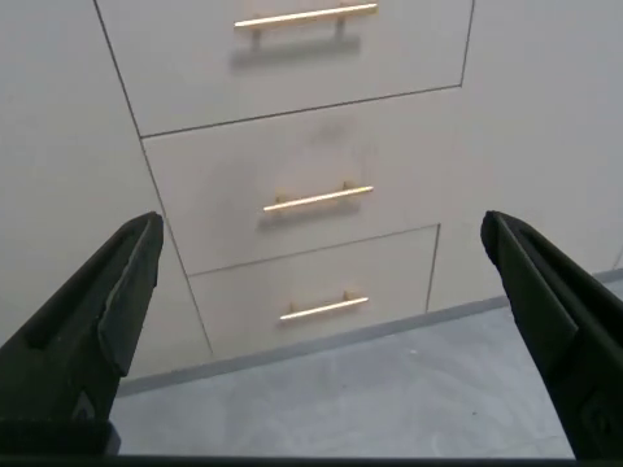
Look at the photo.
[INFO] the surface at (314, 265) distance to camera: 72.7 centimeters.
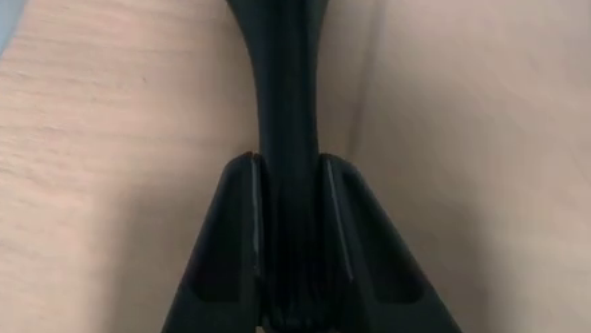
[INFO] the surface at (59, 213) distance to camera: 12.9 centimeters.
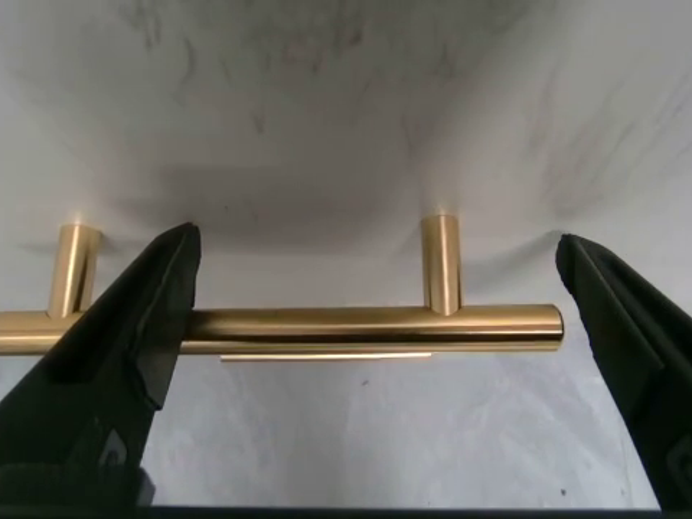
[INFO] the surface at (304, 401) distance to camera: 48.7 centimeters.
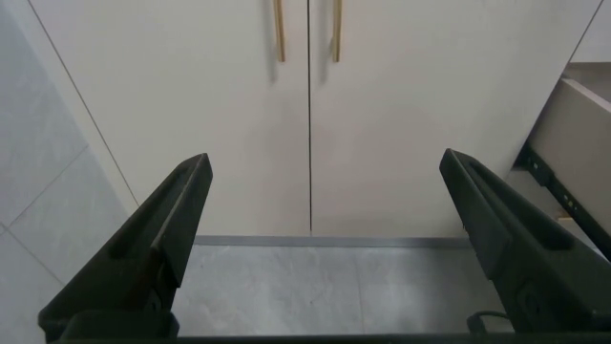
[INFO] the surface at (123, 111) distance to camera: 54.5 centimeters.
